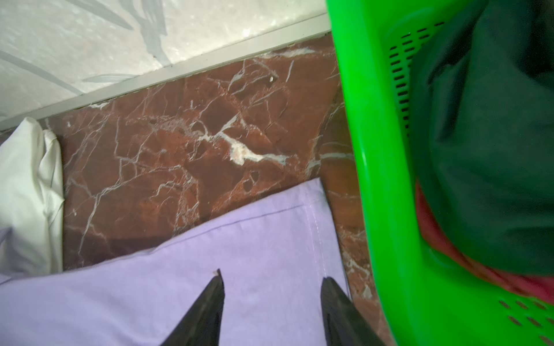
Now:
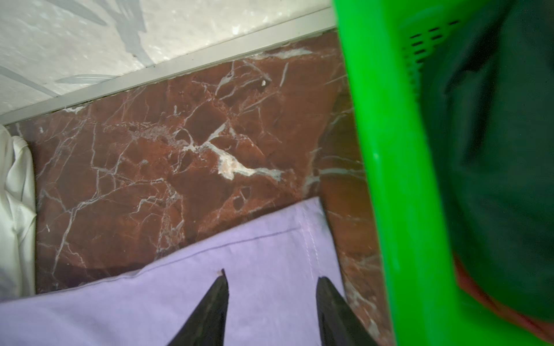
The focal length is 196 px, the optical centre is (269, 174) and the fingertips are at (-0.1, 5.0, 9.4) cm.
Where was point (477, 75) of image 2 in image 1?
[454, 67]
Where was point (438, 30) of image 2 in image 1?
[425, 30]
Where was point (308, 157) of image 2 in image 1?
[310, 144]
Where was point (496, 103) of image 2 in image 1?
[466, 90]
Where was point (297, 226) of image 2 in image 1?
[301, 204]
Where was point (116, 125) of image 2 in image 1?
[137, 119]
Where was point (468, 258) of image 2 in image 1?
[444, 222]
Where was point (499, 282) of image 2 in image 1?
[469, 239]
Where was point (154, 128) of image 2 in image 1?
[172, 121]
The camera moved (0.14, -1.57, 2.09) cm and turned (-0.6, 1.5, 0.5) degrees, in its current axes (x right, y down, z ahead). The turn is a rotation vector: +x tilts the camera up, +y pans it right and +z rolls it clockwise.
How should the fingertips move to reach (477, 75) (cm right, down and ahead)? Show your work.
In image 1: (454, 67)
Lens distortion: small
With the camera's turn undone = (454, 67) rotated by (0.6, -1.5, -0.5) degrees = (445, 65)
Disparity in x = 445 - 477 = -32 px
Pixels from centre = 445 - 269 = 176 px
Depth = (focal length * move right - pixels from centre * move ahead) / disparity = (196 * 0.14 - 176 * 2.09) / (-32) = (27.44 - 367.84) / (-32) = -340.4 / (-32) = 10.6 cm
Right of the camera: about 11.3 cm
Down from the camera: about -5.1 cm
Offset = (right, down, depth) - fingertips = (11.3, -5.1, 10.6) - (-0.1, 5.0, 9.4) = (11.4, -10.1, 1.2) cm
Is that point where the fingertips would close? no
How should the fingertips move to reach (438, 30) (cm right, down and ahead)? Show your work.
In image 1: (425, 30)
Lens distortion: small
With the camera's turn undone = (425, 30) rotated by (0.6, -1.5, -0.5) degrees = (417, 28)
Disparity in x = 417 - 438 = -21 px
Pixels from centre = 417 - 269 = 148 px
Depth = (focal length * move right - pixels from centre * move ahead) / disparity = (196 * 0.14 - 148 * 2.09) / (-21) = (27.44 - 309.32) / (-21) = -281.88 / (-21) = 13.4 cm
Right of the camera: about 11.6 cm
Down from the camera: about -9.2 cm
Offset = (right, down, depth) - fingertips = (11.6, -9.2, 13.4) - (-0.1, 5.0, 9.4) = (11.7, -14.2, 4.0) cm
Is that point where the fingertips would close? no
